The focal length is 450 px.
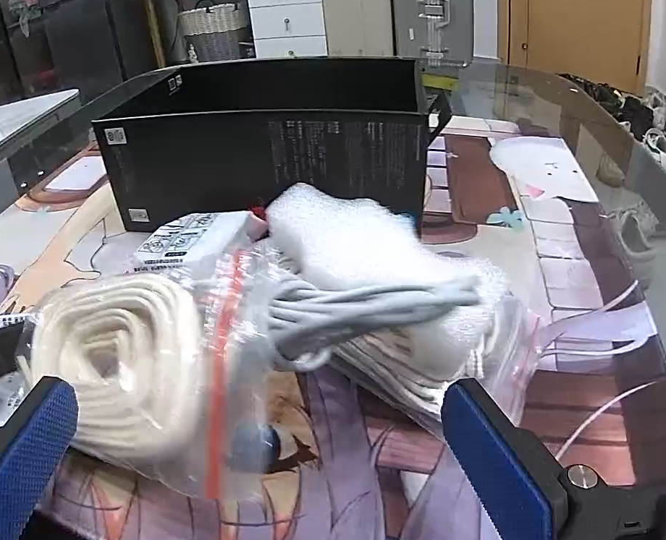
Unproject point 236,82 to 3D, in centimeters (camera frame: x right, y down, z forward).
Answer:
(-6.7, -13.8, 30.1)

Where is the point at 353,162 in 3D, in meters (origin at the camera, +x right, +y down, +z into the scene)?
(0.010, -0.050, 0.205)

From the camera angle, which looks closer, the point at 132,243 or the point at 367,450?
the point at 367,450

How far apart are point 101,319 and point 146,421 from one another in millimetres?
42

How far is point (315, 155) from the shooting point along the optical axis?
20.5 centimetres

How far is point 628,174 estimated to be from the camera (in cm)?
31.7

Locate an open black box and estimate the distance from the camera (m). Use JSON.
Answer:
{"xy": [275, 149], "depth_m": 0.206}

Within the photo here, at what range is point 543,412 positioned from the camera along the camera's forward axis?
15.2 cm

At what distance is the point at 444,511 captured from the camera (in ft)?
0.41

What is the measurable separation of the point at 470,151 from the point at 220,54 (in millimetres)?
2042

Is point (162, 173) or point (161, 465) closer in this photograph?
point (161, 465)

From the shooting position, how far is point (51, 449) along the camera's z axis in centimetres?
8.1

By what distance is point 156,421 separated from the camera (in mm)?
113

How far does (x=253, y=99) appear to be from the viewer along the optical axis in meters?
0.31

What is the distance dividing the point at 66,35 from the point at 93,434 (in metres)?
2.62

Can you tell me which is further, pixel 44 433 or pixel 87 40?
pixel 87 40

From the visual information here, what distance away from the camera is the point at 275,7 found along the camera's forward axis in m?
1.76

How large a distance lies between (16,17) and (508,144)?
295.0 centimetres
